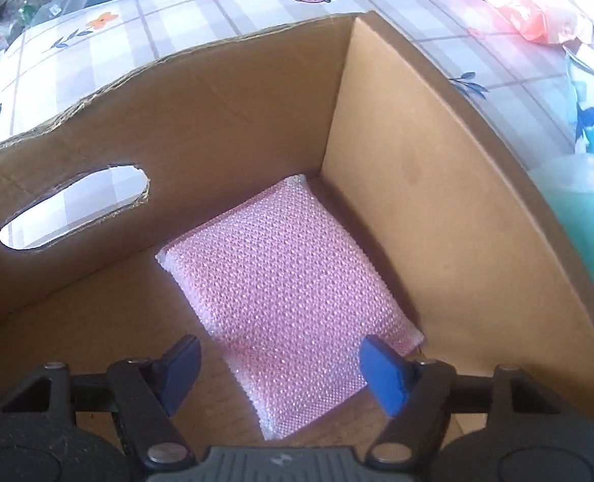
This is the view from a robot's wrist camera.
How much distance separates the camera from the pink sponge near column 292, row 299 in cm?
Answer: 15.8
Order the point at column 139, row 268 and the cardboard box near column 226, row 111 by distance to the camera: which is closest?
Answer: cardboard box near column 226, row 111
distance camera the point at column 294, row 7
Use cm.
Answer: 31.4
